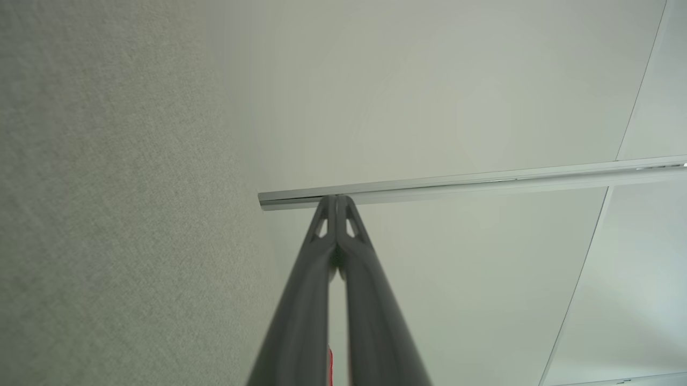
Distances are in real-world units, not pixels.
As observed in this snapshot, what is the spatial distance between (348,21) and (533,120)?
455mm

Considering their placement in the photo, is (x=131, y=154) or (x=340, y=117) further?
(x=340, y=117)

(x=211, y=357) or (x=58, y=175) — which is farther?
(x=211, y=357)

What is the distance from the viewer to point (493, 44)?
512 mm

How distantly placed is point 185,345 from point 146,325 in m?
0.049

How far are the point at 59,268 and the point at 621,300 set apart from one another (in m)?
1.242

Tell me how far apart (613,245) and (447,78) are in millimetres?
697

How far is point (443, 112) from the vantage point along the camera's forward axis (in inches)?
22.49

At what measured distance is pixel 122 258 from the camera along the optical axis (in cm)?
17.0

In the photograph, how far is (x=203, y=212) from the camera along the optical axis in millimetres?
265

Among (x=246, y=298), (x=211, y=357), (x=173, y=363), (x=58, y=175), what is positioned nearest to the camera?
(x=58, y=175)

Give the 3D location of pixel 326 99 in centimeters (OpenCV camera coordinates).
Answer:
(-3.6, -18.5, 56.8)

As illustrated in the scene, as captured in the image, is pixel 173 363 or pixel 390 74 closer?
pixel 173 363

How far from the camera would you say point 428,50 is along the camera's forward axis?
52.2cm

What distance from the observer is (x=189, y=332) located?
0.733ft

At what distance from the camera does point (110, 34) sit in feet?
0.581

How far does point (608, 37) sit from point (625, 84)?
11.5 centimetres

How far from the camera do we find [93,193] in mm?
155

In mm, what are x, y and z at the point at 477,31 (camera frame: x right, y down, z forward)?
(263, -301, 503)

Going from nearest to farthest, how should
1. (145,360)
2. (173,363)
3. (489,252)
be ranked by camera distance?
1. (145,360)
2. (173,363)
3. (489,252)

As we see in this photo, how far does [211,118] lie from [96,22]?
142 mm

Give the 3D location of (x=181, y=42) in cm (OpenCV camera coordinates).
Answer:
(-16.5, -14.7, 26.4)

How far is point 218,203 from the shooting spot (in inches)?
11.67
